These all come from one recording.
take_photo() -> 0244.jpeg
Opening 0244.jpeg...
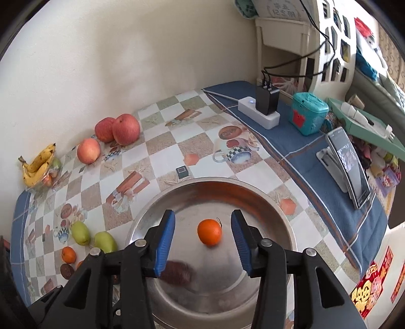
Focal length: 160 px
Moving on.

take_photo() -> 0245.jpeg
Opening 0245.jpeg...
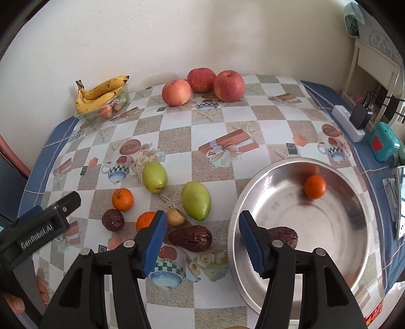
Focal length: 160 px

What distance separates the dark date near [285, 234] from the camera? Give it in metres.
0.154 m.
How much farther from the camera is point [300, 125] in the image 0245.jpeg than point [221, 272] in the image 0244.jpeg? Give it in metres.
0.085 m.
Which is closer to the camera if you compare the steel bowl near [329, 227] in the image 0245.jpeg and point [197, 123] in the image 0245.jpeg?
The steel bowl near [329, 227] in the image 0245.jpeg.
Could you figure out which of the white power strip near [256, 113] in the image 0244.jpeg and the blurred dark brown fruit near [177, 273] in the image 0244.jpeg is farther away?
The white power strip.
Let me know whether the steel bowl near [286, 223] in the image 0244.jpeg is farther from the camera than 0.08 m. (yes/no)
Yes.
